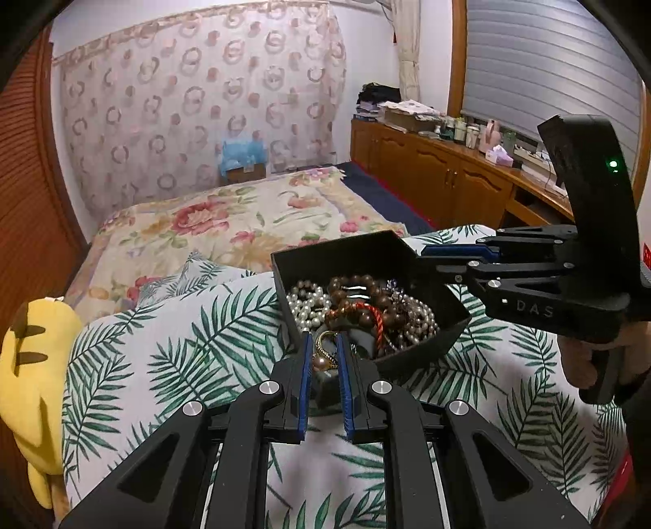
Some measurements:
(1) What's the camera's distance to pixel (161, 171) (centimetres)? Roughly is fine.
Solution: around 148 centimetres
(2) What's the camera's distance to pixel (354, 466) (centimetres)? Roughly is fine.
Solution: around 14 centimetres
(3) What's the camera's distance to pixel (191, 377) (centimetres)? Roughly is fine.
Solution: around 18 centimetres
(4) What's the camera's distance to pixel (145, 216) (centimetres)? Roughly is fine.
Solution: around 94 centimetres
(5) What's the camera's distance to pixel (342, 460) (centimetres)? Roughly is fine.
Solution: around 14 centimetres
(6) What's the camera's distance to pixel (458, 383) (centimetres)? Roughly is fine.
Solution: around 18 centimetres
